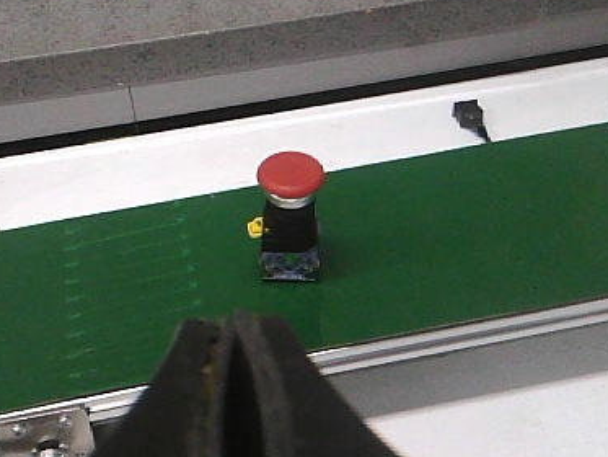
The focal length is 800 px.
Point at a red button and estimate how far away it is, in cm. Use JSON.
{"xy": [289, 175], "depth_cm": 44.2}
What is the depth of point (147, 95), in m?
0.707
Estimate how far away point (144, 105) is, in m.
0.714
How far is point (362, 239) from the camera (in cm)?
50.3
